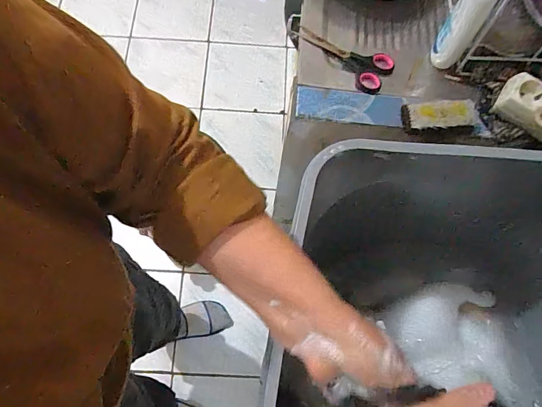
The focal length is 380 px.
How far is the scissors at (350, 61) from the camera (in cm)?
54.9
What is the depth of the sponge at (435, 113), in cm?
51.0
